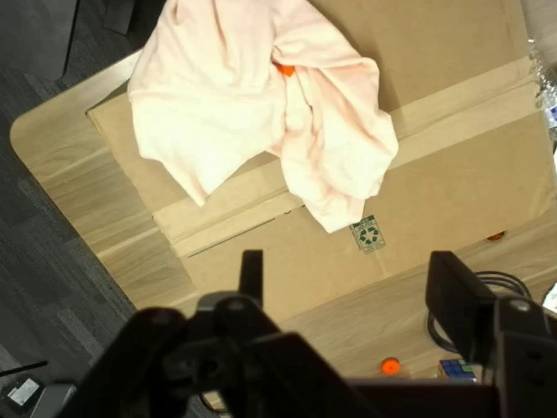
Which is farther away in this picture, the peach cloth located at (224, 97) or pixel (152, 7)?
Pixel (152, 7), it's more distant.
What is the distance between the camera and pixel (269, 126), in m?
Maybe 0.475 m.
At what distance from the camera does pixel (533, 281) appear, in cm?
Roughly 98.1 cm.
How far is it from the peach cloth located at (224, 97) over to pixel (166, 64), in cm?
~6.8 cm
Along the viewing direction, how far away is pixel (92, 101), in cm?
About 75.0 cm from the camera.
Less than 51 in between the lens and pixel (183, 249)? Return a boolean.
true
